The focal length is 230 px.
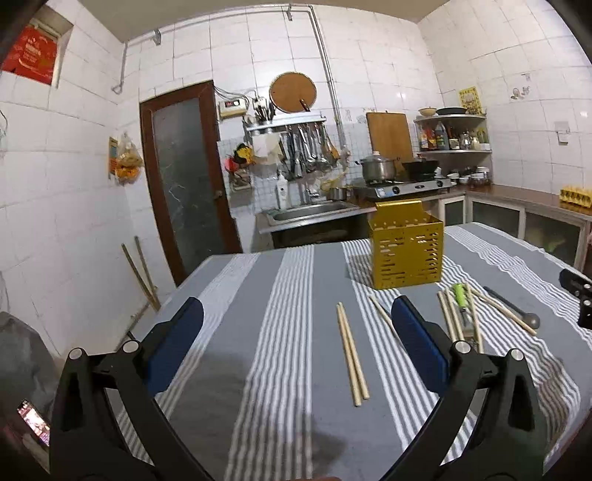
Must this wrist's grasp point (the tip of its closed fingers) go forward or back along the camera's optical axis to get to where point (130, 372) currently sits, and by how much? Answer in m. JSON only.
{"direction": "back", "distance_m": 0.080}

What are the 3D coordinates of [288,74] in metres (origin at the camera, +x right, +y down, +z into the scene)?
(-0.052, -1.252, 1.466)

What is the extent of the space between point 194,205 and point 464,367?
1.797 meters

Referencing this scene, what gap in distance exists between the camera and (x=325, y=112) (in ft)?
5.272

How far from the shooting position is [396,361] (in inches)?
9.98

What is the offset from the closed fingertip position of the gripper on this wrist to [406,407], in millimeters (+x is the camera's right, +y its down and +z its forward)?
(124, 157, 49)

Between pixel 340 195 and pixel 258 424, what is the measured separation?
1589 mm

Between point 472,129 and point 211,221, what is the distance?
8.064 feet

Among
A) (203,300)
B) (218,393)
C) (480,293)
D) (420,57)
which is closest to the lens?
(218,393)

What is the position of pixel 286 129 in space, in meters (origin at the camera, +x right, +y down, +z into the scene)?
(-0.064, -0.759, 1.519)

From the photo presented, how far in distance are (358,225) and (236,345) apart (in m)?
1.126

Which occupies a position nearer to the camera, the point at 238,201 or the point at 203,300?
the point at 203,300

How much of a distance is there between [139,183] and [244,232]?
957 mm

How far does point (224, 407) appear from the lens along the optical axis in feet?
0.709

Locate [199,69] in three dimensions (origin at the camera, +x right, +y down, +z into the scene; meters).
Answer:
(-0.760, -1.322, 1.340)

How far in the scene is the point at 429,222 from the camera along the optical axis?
0.446m

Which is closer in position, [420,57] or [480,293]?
[480,293]

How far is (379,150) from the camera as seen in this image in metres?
1.725

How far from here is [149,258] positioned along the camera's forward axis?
1621 mm

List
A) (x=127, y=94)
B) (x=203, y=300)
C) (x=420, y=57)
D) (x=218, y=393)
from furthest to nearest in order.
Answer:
(x=420, y=57)
(x=127, y=94)
(x=203, y=300)
(x=218, y=393)

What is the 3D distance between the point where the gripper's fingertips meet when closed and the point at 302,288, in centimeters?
37.5

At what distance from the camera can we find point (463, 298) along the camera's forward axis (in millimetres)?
325

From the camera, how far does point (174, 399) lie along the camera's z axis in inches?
8.72

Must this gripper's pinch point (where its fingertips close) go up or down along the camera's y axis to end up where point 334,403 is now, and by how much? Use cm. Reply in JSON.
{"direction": "down", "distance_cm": 16.1}

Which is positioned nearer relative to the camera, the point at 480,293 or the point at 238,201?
the point at 480,293

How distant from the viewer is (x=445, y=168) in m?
1.886

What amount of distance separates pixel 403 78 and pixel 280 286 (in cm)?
225.6
